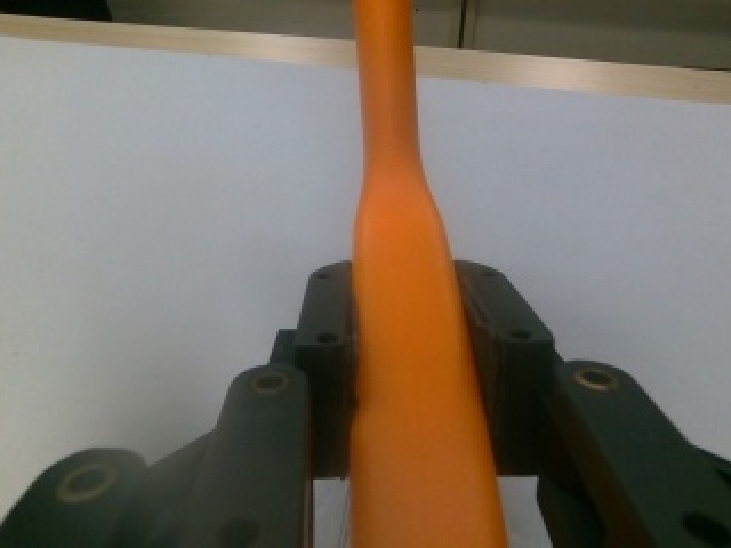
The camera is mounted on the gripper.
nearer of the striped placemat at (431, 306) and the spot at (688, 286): Striped placemat not found.
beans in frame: NO.
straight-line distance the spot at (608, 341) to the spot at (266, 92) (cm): 25.0
